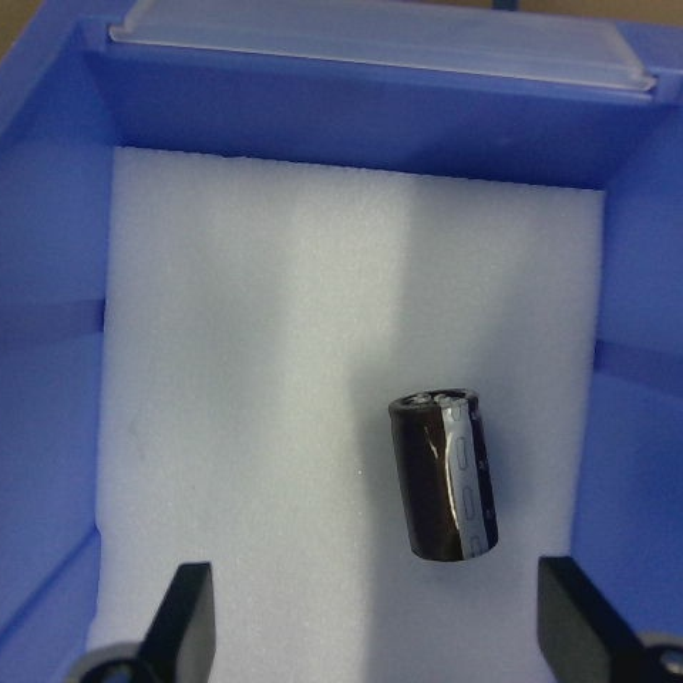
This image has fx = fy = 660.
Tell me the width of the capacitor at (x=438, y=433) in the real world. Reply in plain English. The breadth of the capacitor at (x=438, y=433) is about 32 mm.
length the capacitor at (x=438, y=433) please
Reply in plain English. Tip to tip, the capacitor at (x=438, y=433) measures about 60 mm.
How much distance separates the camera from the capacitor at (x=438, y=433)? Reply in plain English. The distance between the camera and the capacitor at (x=438, y=433) comes out to 229 mm.
